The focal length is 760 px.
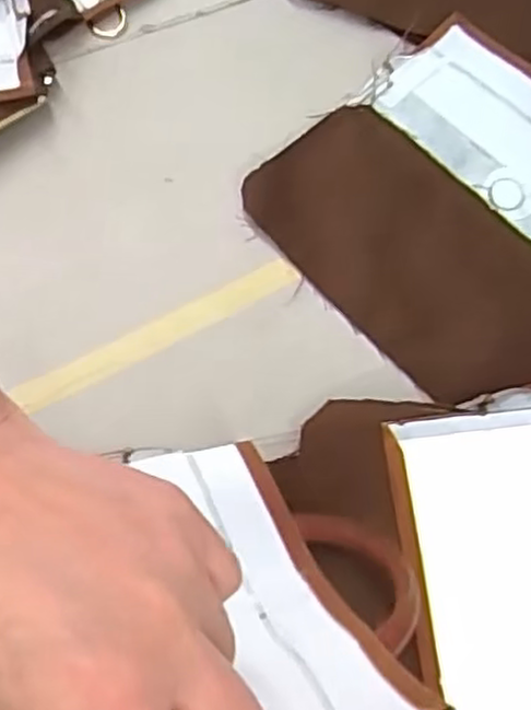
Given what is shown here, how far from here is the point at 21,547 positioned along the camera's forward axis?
20.3cm

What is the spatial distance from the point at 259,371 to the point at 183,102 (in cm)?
19.3

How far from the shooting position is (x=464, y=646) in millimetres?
422

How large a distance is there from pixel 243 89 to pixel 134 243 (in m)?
0.134

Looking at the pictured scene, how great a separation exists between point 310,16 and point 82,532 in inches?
18.25

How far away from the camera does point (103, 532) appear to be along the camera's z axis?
21.5cm

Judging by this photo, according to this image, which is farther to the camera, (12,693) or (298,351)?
(298,351)

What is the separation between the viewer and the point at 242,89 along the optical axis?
1.678 feet

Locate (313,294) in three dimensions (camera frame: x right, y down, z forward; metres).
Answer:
(0.030, -0.039, 0.484)

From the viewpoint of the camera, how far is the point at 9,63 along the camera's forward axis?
0.480m

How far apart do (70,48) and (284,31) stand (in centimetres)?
15.9

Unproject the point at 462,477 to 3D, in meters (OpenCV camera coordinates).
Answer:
(0.105, 0.063, 0.429)

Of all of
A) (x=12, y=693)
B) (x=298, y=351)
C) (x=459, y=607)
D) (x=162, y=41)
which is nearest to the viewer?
(x=12, y=693)

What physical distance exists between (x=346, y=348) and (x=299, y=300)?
0.041 metres

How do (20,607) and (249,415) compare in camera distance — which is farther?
(249,415)

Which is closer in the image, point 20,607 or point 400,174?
point 20,607

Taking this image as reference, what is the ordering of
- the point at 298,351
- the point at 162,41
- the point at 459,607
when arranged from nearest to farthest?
the point at 459,607 < the point at 298,351 < the point at 162,41

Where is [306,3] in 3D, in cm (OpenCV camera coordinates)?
(3.2, -26.7, 55.4)

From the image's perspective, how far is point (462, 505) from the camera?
0.429 meters

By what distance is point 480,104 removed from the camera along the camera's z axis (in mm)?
515

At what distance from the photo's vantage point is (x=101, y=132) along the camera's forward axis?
19.47 inches

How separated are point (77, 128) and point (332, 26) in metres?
0.208

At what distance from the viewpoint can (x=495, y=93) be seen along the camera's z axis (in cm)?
51.7
